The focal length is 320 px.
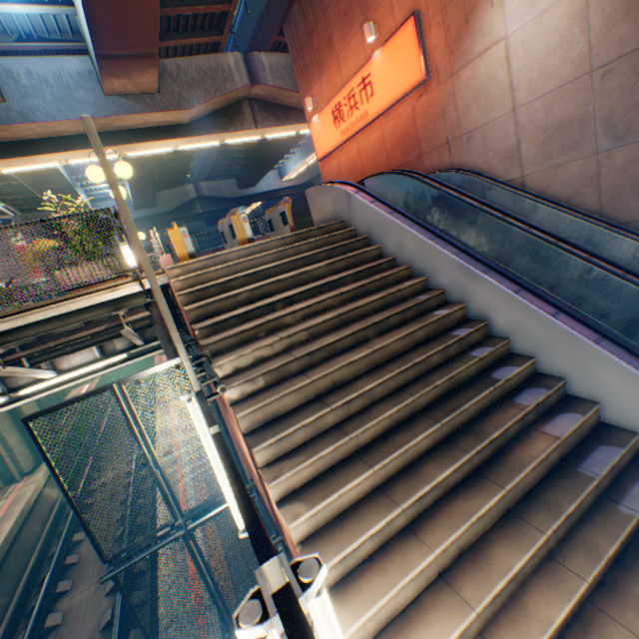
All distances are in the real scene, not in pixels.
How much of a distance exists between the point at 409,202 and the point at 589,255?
3961 mm

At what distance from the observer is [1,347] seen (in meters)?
5.30

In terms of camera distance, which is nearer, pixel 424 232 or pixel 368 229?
pixel 424 232

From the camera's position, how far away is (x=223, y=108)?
16453mm

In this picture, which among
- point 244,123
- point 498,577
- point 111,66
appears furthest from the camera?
point 244,123

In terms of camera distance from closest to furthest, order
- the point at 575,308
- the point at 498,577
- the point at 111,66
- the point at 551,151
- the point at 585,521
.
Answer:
the point at 498,577 → the point at 585,521 → the point at 575,308 → the point at 551,151 → the point at 111,66

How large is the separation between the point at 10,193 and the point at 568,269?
3471cm

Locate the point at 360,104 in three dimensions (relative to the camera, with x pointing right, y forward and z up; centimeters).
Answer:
(148, 1138, 766)

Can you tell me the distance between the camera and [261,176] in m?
33.9

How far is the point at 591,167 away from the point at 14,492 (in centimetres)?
2100

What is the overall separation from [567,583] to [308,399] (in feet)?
9.76

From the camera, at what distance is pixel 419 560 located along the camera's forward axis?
2.82 metres

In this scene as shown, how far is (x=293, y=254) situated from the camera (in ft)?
21.4

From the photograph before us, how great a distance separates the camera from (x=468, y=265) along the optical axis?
5109mm

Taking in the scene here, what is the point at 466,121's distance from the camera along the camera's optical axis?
8609mm

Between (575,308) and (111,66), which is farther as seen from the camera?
(111,66)

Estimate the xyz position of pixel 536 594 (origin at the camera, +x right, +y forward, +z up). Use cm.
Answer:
(190, 280, -241)

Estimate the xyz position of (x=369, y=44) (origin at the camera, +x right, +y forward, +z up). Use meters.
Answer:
(1.64, 10.39, 8.95)

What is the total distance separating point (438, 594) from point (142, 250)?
154 inches

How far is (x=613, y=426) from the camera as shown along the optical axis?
3.97 meters

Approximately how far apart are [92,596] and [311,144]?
33.5 m

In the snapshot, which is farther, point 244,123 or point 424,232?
point 244,123

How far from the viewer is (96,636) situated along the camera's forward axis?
7.42 m
